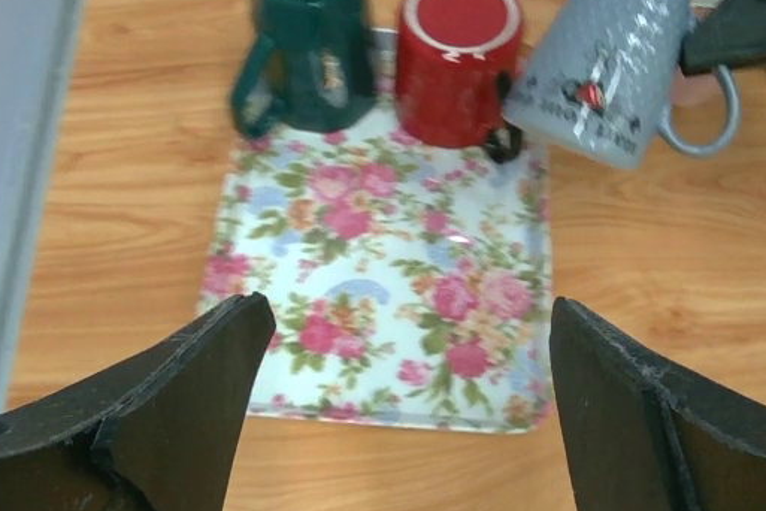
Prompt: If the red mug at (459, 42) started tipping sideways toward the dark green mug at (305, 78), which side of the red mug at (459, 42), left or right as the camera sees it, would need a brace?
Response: left

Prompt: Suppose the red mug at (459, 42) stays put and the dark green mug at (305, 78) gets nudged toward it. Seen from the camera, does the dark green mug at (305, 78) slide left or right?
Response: right

